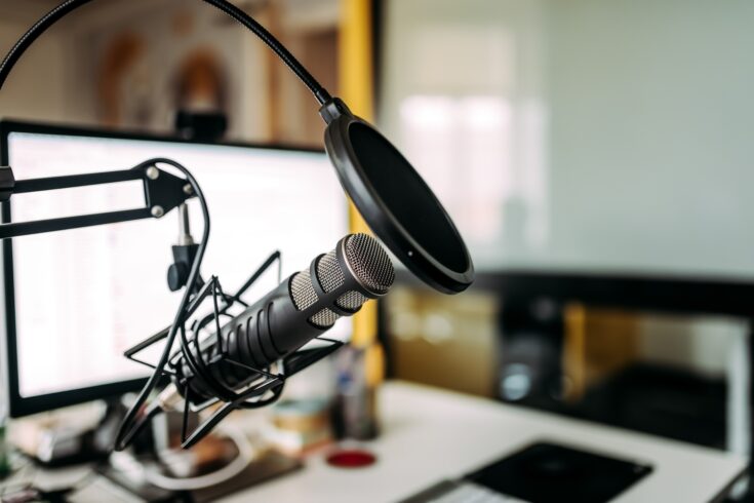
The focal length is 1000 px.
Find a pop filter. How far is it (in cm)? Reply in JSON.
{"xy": [396, 201], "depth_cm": 70.1}
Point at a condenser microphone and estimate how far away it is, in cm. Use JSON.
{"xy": [285, 318], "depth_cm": 78.8}
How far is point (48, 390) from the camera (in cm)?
95.2
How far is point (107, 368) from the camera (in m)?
1.000
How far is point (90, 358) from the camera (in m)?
0.986
